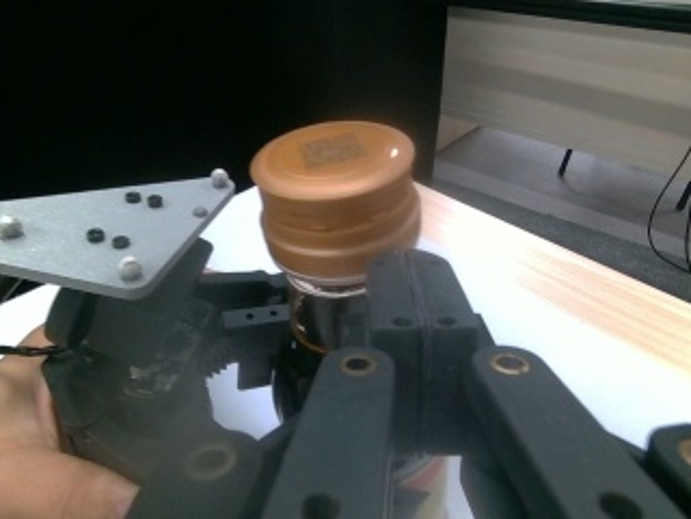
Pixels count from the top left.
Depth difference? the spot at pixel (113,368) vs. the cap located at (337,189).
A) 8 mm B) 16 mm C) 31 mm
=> C
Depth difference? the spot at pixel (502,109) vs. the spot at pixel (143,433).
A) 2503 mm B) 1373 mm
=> B
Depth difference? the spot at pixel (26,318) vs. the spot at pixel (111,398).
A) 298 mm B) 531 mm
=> A
